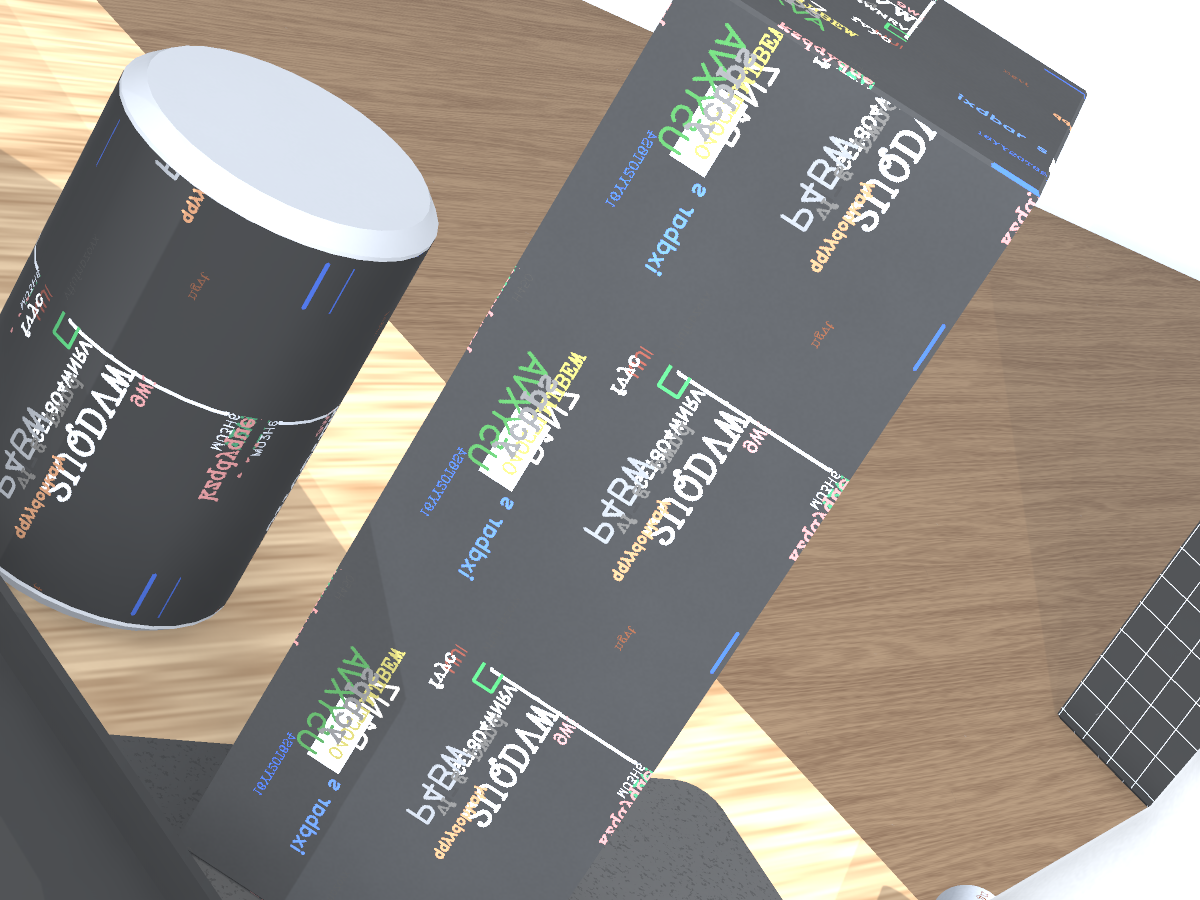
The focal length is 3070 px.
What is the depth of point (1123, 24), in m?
4.28
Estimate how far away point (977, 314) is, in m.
3.92
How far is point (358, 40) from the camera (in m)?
3.61
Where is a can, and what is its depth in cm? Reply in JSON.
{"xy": [192, 331], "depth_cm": 62.8}
